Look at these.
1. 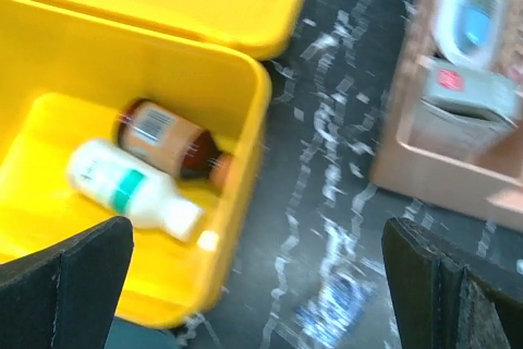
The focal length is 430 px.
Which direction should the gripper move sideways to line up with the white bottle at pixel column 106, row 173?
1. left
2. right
1
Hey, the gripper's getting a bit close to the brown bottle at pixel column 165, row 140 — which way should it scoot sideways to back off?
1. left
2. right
2
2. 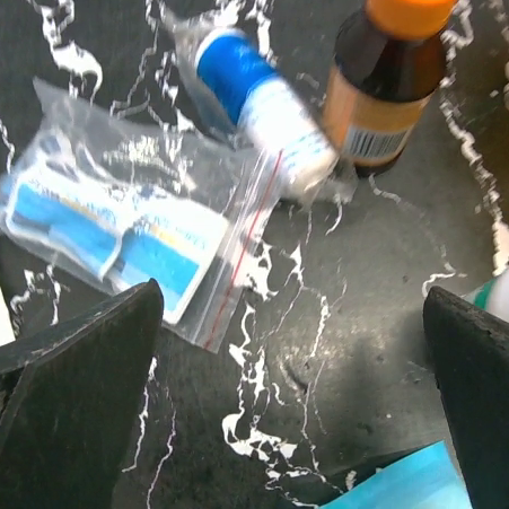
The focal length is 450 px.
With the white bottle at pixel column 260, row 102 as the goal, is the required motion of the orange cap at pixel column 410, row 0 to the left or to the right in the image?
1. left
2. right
1
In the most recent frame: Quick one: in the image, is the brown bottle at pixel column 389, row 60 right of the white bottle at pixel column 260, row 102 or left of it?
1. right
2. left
1
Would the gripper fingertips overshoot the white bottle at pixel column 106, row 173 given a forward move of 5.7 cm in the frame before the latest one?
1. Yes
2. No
2
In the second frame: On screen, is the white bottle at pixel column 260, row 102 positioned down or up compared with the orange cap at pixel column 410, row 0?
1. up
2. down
2
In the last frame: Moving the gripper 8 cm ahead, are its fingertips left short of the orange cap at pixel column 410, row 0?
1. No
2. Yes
1
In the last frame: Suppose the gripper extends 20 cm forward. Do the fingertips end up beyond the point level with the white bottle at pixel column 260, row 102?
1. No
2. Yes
2
